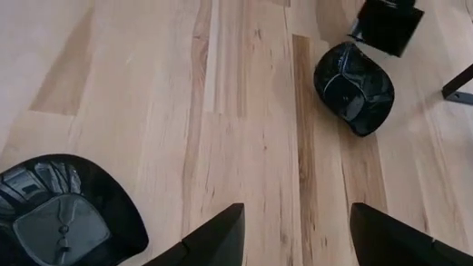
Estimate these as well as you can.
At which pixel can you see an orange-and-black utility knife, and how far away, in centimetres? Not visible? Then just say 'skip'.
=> skip
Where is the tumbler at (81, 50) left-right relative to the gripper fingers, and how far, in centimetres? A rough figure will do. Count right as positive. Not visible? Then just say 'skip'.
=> skip
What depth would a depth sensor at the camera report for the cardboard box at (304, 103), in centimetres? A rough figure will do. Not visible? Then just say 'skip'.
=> skip
